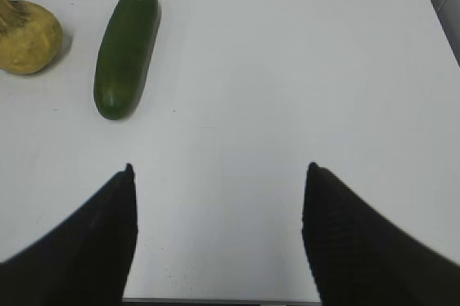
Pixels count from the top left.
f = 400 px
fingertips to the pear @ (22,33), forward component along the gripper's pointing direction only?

About 11.2 inches

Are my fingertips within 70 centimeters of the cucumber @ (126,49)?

Yes

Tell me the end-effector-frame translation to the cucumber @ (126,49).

Left: 3.5 inches, down: 1.7 inches, forward: 11.4 inches

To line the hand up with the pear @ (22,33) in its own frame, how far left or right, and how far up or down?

Left: 7.2 inches, down: 1.0 inches

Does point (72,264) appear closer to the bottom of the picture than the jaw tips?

Yes

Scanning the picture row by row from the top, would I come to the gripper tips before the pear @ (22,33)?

No

